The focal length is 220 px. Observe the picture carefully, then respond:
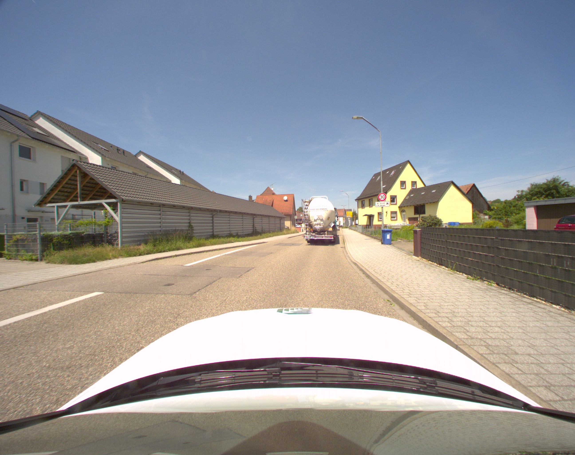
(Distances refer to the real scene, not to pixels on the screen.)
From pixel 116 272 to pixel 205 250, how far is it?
5725 mm

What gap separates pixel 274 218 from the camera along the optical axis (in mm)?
33694

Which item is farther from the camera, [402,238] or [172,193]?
[402,238]

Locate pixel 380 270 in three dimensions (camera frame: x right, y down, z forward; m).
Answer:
(2.82, 1.40, 6.84)

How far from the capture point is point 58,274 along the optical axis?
6.78 meters

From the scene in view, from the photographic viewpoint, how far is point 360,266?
7.78m

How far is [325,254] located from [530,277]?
8514 mm

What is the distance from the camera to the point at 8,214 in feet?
51.1

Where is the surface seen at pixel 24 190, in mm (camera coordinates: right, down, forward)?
(-20751, -2768, 16736)

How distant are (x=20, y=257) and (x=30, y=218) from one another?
41.7 ft

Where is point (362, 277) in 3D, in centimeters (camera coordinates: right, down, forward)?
(216, 154, 655)

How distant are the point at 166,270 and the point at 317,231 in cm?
1104

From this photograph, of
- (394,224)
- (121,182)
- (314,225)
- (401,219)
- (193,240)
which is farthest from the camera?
(401,219)

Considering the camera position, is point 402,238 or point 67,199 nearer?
point 67,199

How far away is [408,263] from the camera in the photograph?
25.3 feet

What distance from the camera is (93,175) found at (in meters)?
11.1

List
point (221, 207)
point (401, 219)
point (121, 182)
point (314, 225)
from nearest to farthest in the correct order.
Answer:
point (121, 182) < point (314, 225) < point (221, 207) < point (401, 219)

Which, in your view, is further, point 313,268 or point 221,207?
point 221,207

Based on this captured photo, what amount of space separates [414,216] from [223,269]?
120ft

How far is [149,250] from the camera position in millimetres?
11065

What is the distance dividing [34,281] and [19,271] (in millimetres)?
2084

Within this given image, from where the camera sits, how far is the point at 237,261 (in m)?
9.43

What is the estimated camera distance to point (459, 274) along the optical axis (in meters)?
5.89
